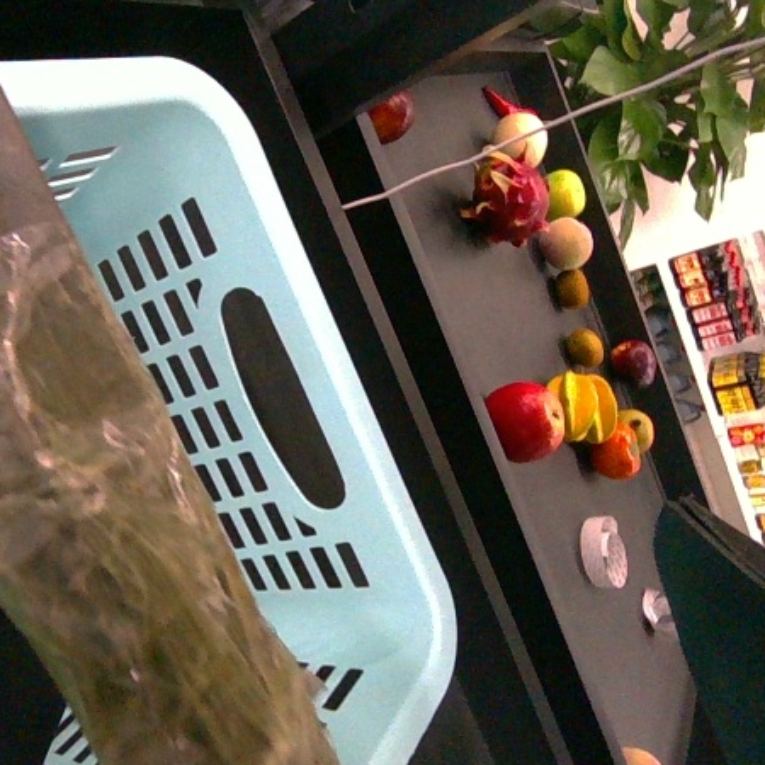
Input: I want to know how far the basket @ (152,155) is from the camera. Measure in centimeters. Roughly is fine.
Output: 28
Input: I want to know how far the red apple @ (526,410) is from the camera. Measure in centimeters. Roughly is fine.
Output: 80
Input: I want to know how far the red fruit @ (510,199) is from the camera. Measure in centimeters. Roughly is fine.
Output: 87
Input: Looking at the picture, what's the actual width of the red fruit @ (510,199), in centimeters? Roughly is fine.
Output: 10
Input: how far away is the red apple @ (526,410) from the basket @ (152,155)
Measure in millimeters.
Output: 618
